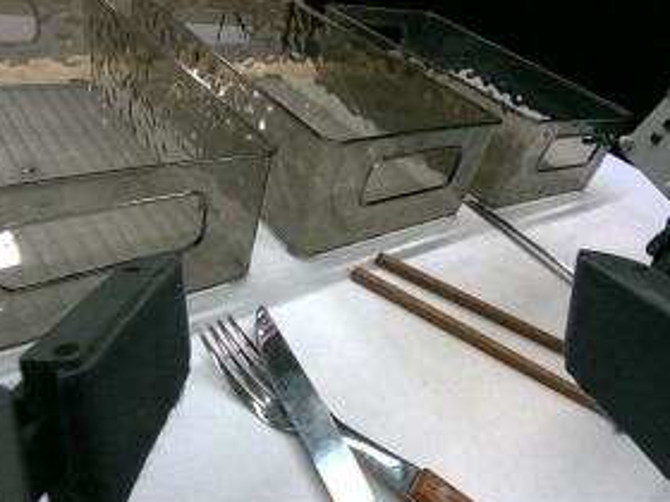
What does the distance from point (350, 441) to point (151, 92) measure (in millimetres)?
240

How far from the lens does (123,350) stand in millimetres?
71

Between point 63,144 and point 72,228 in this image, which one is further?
point 63,144

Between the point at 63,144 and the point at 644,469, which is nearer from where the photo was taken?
the point at 644,469

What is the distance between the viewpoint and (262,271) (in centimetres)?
28.5

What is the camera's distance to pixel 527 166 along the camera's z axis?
387 mm

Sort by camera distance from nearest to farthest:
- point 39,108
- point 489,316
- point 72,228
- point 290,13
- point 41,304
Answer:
point 41,304 < point 72,228 < point 489,316 < point 39,108 < point 290,13

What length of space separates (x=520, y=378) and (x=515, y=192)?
18.5 centimetres

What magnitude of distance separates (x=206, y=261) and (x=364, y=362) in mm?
90

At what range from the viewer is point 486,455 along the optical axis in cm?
22.4

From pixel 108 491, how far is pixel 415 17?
0.608m

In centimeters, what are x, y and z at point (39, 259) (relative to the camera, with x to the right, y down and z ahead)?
(-14.2, 0.4, 24.9)

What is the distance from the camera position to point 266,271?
28.6 centimetres

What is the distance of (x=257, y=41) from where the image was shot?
49.6 cm

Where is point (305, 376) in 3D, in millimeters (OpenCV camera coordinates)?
(-13, 54, 222)

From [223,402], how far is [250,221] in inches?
3.35

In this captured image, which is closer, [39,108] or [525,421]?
[525,421]

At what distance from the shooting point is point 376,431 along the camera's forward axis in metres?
0.220

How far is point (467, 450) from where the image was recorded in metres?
0.224

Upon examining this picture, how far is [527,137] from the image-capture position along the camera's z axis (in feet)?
1.200

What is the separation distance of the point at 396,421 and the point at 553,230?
0.809ft

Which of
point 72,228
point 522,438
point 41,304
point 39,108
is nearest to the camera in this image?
point 41,304

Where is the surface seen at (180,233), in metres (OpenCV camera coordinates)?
(-0.085, -0.010, 0.287)
